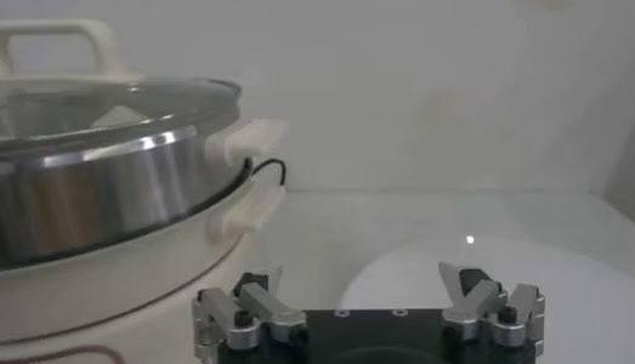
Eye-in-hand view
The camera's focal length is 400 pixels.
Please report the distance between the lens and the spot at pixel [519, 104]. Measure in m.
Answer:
~0.605 metres
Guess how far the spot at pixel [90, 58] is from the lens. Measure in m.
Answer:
~0.685 metres
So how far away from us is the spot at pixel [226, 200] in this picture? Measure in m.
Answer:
~0.315 metres
